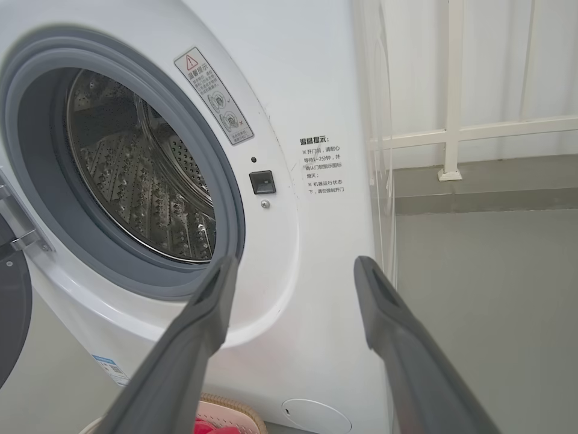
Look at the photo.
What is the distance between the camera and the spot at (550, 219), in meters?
I'd estimate 0.803 meters.
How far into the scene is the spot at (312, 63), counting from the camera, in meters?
0.182 meters or so.
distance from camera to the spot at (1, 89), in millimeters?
288 millimeters, roughly.
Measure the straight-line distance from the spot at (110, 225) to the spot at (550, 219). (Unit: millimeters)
About 1065 millimeters, straight-line.
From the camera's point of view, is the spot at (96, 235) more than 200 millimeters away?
yes
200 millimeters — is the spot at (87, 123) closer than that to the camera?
no
